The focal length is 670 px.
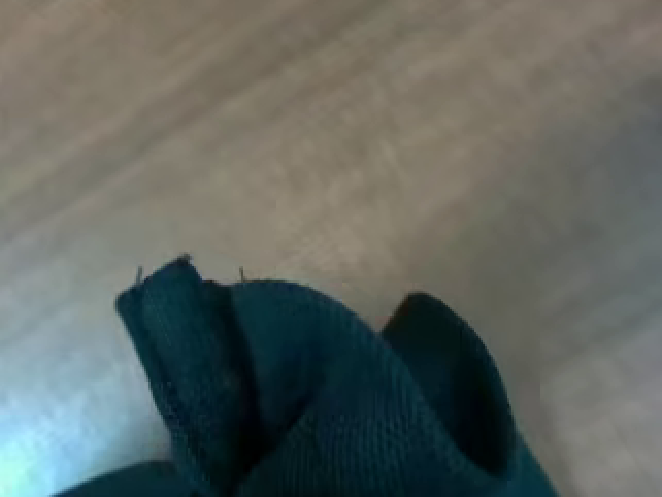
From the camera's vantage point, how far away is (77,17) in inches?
9.05

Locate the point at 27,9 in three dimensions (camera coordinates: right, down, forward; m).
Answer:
(-0.110, -0.087, 0.234)

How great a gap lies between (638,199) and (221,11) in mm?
141

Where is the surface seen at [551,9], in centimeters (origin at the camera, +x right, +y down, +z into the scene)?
(6.4, -7.0, 20.3)

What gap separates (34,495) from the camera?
0.727 feet

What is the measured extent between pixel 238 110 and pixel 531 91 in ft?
0.30

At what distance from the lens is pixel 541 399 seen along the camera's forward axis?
196 mm

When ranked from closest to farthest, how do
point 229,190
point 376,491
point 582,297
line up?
point 376,491
point 582,297
point 229,190

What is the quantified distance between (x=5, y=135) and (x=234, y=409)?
7.60 inches

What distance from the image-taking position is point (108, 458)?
0.714 ft

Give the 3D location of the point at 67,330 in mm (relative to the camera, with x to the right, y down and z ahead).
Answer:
(-91, 29, 223)

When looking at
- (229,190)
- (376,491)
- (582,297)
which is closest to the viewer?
(376,491)

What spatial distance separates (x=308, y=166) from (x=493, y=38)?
0.220 feet

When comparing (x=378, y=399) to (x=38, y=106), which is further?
(x=38, y=106)

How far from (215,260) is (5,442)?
10.1cm

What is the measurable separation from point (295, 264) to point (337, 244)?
0.57 inches

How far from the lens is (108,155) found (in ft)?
0.74

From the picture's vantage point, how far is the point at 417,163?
20.7cm

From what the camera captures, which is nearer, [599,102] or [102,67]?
[599,102]

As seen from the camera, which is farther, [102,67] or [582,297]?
[102,67]

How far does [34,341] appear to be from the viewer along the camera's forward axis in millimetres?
225

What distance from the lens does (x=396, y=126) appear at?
20.8 cm

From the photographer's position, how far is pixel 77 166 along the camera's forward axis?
22.6 centimetres
